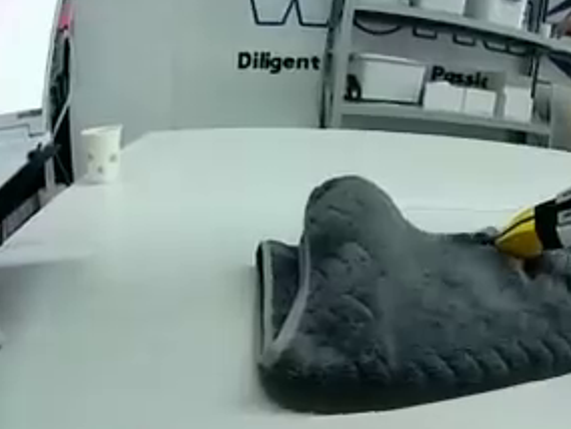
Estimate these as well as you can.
- Report the point-to-point distance between the spot at pixel x=137, y=417 and the spot at pixel x=281, y=211. (in cm) Round it. Just the number.
= 35
- How much farther off is the spot at pixel x=205, y=317 than the spot at pixel x=211, y=415 (cm)? Round it. Just the number.
= 10
- What depth does the camera see the spot at pixel x=281, y=211 at (cm)? Round it. Just the number.
= 55
- Is the spot at pixel x=73, y=315 set back farther from the camera than the spot at pixel x=137, y=417? Yes or no?
= yes
- From the camera's point of view, is the spot at pixel x=165, y=313 or the spot at pixel x=321, y=375 farther away?
= spot at pixel x=165, y=313
- Work out how far the spot at pixel x=205, y=317 is from the spot at pixel x=165, y=313. (in cm) Round it. Just the number.
= 4
